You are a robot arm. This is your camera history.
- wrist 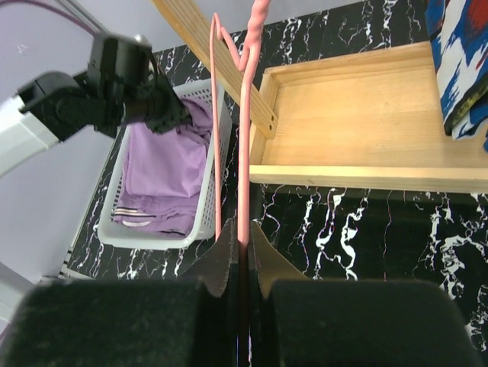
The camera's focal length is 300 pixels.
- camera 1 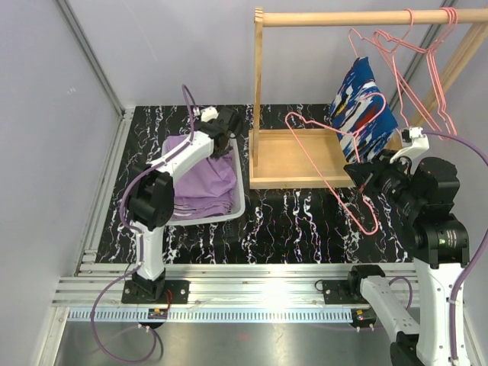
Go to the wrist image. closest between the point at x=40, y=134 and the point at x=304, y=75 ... point at x=40, y=134
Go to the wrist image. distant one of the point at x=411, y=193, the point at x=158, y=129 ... point at x=158, y=129
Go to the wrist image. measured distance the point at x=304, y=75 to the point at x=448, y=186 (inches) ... 13.0
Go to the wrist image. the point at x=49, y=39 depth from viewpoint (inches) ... 31.3
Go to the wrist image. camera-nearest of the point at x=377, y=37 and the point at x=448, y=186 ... point at x=448, y=186
